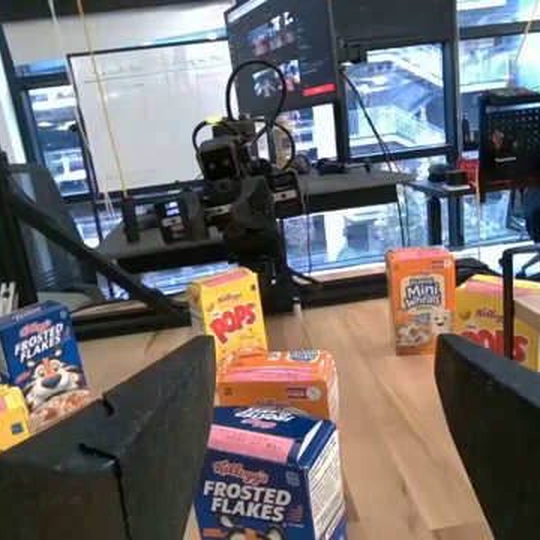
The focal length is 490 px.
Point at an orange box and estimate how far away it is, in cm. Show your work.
Location: (420, 267)
Edge pixels: (418, 248), (426, 353)
Size in pixels = sqrt((426 - 418)^2 + (353 - 248)^2) = 105 px
Real size ≈ 12.8 cm
Depth = focal length * real size / size in pixels = 490 * 12.8 / 105 = 59.7 cm
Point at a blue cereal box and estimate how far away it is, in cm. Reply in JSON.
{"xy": [30, 335], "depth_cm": 50.6}
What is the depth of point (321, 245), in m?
3.35
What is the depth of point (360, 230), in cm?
333.2
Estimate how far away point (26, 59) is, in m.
3.13
